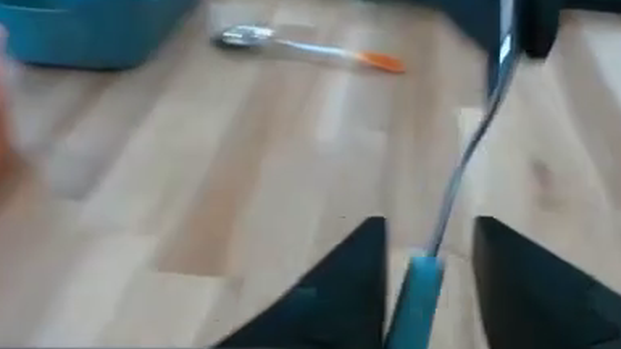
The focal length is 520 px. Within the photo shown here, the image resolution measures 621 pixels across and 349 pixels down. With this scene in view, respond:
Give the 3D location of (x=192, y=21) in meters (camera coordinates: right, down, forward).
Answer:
(-0.107, -0.142, 0.498)

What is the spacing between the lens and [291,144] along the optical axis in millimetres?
359

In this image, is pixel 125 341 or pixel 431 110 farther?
pixel 431 110

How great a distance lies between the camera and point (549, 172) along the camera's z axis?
33.0 cm

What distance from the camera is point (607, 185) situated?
0.32 metres

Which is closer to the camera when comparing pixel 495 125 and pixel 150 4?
pixel 495 125

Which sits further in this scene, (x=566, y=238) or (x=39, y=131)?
(x=39, y=131)

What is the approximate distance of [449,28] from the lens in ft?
1.59

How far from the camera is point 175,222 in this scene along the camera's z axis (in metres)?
0.31

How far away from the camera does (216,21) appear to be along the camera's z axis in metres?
0.50

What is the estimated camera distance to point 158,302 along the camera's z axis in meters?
0.27

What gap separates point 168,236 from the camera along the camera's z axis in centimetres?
30.3

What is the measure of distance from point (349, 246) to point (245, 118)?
11.93 inches

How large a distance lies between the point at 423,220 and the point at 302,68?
0.19 metres

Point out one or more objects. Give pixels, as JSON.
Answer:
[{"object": "blue-handled spoon", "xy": [410, 328]}]

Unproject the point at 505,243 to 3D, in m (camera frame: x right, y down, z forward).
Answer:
(0.034, 0.012, 0.087)

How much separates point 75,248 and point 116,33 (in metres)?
0.18

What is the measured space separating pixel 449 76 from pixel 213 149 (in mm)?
198
